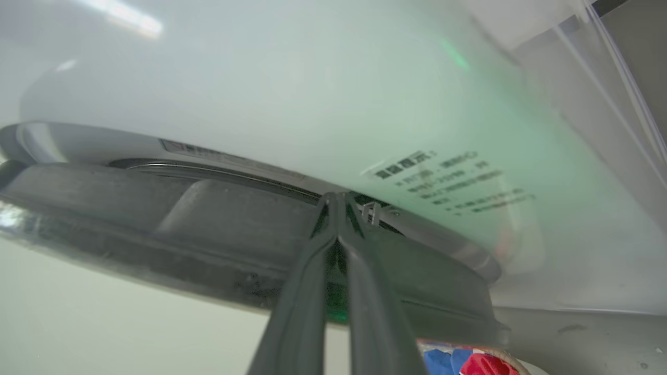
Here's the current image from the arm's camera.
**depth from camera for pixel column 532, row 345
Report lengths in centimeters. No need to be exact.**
Maybe 42 centimeters.

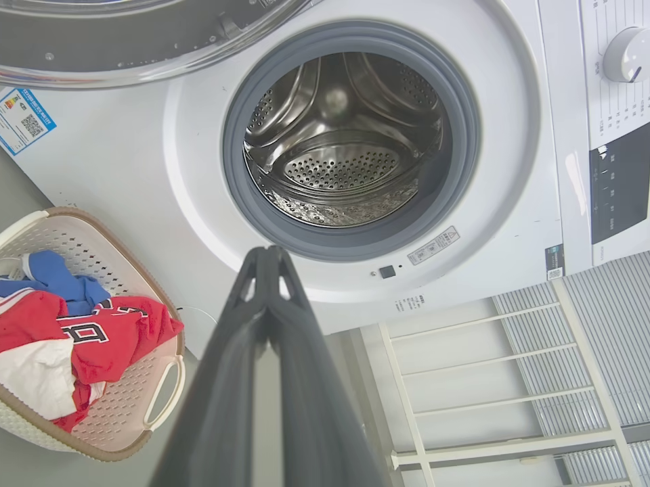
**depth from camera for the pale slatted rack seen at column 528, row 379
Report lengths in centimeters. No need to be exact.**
Maybe 188 centimeters.

